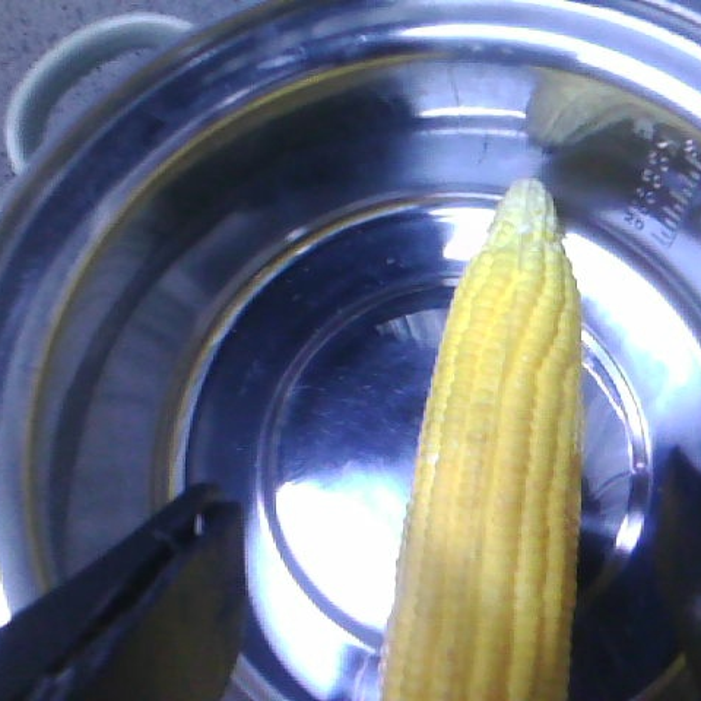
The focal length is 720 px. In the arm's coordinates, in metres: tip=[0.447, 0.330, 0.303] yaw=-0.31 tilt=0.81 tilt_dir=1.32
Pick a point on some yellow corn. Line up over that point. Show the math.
Yellow corn: at (479, 631)
Spot straight below the gripper: (459, 558)
Gap right in the picture ≈ 0.003 m
Gap up in the picture ≈ -0.014 m
Picture right, in the arm's axes = (cos(yaw), sin(yaw)) = (cos(-0.31), sin(-0.31)) = (0.952, -0.305)
Picture up, in the arm's axes = (-sin(yaw), cos(yaw)) = (0.305, 0.952)
Move = gap right × picture right + gap up × picture up = 0.003 × (0.952, -0.305) + (-0.014) × (0.305, 0.952) = (-0.001, -0.014) m
Goal = tip + move = (0.447, 0.330) + (-0.001, -0.014) = (0.446, 0.316) m
Length of the move = √((-0.001)² + (-0.014)²) = 0.014 m
Lined up to begin with (within 0.02 m)? 0.014 < 0.02, so yes
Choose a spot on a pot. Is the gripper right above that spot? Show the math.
Pot: at (212, 281)
Spot straight below the gripper: (459, 558)
Gap right in the picture ≈ -0.078 m
Gap up in the picture ≈ 0.095 m
Picture right, in the arm's axes = (cos(yaw), sin(yaw)) = (cos(-0.31), sin(-0.31)) = (0.952, -0.305)
Picture up, in the arm's axes = (-sin(yaw), cos(yaw)) = (0.305, 0.952)
Move = gap right × picture right + gap up × picture up = -0.078 × (0.952, -0.305) + 0.095 × (0.305, 0.952) = (-0.045, 0.114) m
Goal = tip + move = (0.447, 0.330) + (-0.045, 0.114) = (0.402, 0.444) m
Length of the move = √((-0.045)² + 0.114²) = 0.123 m
Lined up (within 0.02 m)? 0.123 ≥ 0.02, so no
